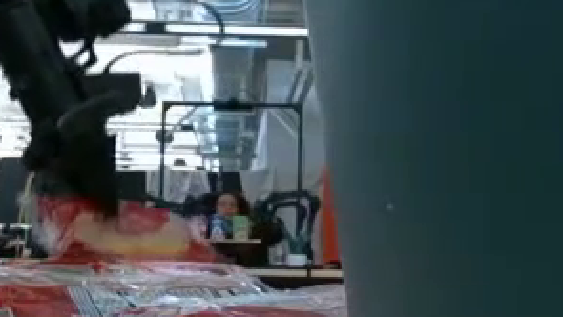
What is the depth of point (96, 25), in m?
0.595
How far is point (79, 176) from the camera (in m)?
0.565
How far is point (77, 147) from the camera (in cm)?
54.8
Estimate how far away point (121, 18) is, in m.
0.613
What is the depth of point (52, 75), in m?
0.553
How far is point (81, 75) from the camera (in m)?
0.569
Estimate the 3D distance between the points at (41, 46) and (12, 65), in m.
0.030
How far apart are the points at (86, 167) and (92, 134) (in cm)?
3.3
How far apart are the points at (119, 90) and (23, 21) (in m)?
0.116
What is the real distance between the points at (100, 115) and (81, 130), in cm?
2.1
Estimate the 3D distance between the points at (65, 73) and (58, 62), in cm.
1.2
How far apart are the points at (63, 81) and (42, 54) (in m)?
0.029
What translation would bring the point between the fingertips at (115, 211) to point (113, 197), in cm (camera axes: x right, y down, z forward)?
0.0, -1.3, -0.8
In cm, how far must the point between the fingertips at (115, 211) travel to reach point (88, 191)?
3.2
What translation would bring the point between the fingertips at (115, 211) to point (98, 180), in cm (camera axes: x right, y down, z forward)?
-1.2, -2.9, -2.0
